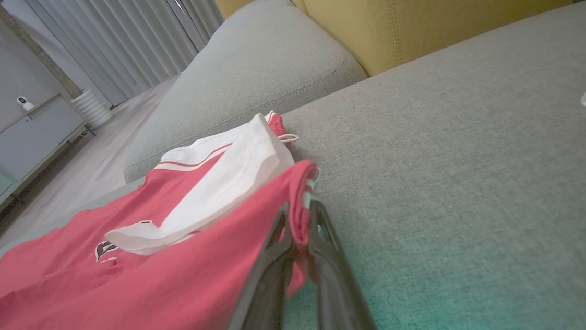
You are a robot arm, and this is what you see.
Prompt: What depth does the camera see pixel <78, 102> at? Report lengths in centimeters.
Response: Around 278.8 cm.

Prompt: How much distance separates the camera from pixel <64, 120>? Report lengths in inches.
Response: Depth: 96.3 in.

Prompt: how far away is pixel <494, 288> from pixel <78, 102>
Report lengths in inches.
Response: Somewhere around 143.9 in.

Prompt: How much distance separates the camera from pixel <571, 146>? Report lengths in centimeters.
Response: I'd say 12.5 cm.

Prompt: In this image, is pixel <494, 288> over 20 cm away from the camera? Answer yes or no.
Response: no

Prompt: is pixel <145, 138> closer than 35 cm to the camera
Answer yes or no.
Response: no

